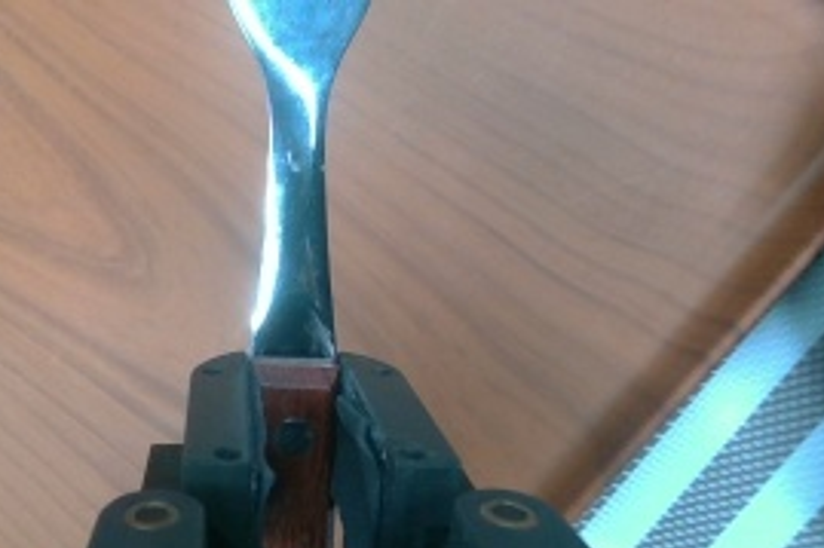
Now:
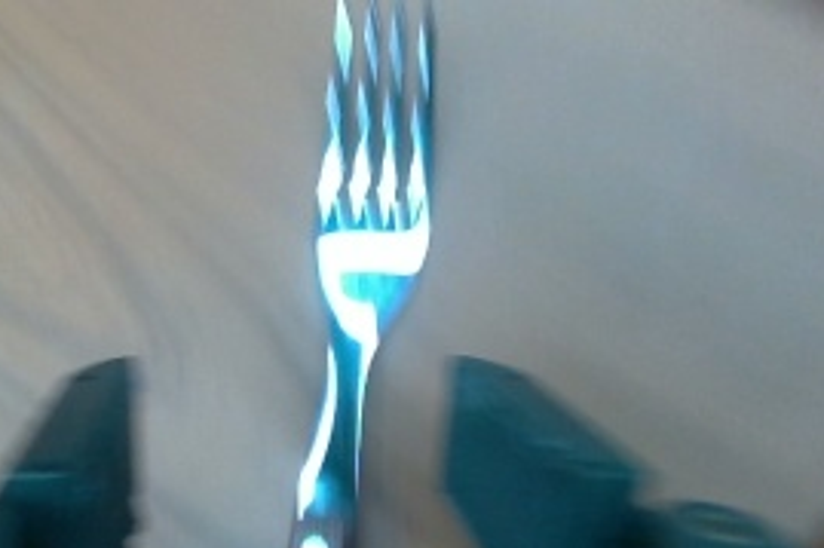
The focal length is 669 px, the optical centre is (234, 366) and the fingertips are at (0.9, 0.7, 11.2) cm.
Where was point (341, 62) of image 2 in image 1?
out of view
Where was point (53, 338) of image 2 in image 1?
[40, 250]
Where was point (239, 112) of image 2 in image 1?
[185, 37]
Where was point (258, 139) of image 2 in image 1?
[203, 59]
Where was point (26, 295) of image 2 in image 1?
[12, 214]
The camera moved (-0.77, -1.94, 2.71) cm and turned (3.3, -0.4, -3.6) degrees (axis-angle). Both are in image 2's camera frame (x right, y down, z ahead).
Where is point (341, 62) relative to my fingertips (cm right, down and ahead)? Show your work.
In image 1: out of view, so can't triangulate
Depth ≈ 15.4 cm
Right of the camera = (x − centre x) × depth / focal length = (341 − 234) × 15.4 / 669 = 2.5 cm
Down from the camera = (y − centre y) × depth / focal length = (62 − 366) × 15.4 / 669 = -7.0 cm
From the fingertips = (right, down, depth) − fingertips = (2.5, -7.0, 15.4) − (0.9, 0.7, 11.2) = (1.6, -7.7, 4.2) cm
Between the fingers? no
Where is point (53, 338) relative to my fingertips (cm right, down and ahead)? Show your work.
In image 1: (40, 250)
Lens distortion: small
Without the rotation = (40, 250) rotated by (-3.3, 0.4, 3.6) degrees = (53, 278)
Parallax in y = 278 − 338 = -60 px
Pixels from centre = 278 − 366 = -88 px
Depth = (focal length × move down − pixels from centre × move ahead) / parallax = (669 × (-1.94) − (-88) × 2.71) / (-60) = (-1297.86 − (-238.48)) / (-60) = -1059.38 / (-60) = 17.7 cm
Right of the camera = (x − centre x) × depth / focal length = (53 − 234) × 17.7 / 669 = -4.8 cm
Down from the camera = (y − centre y) × depth / focal length = (338 − 366) × 17.7 / 669 = -0.7 cm
From the fingertips = (right, down, depth) − fingertips = (-4.8, -0.7, 17.7) − (0.9, 0.7, 11.2) = (-5.7, -1.4, 6.5) cm
Between the fingers? no
